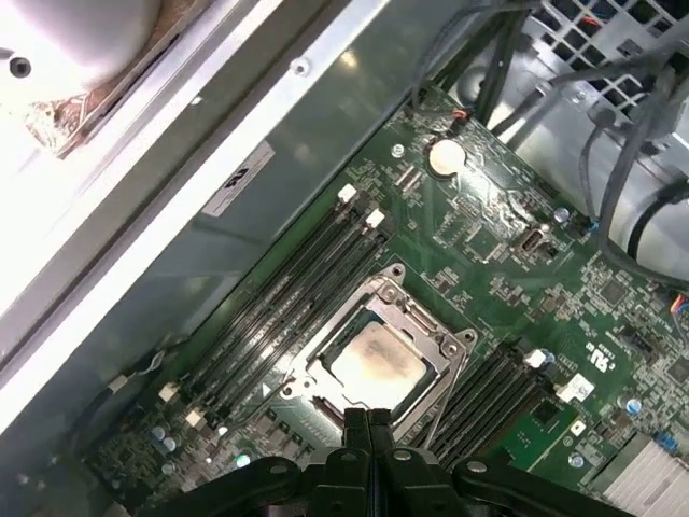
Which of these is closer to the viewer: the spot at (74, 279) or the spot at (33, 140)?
spot at (74, 279)
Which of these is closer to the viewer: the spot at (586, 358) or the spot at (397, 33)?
spot at (397, 33)
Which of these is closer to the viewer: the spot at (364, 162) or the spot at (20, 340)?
spot at (20, 340)
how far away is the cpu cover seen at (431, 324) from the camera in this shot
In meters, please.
0.238
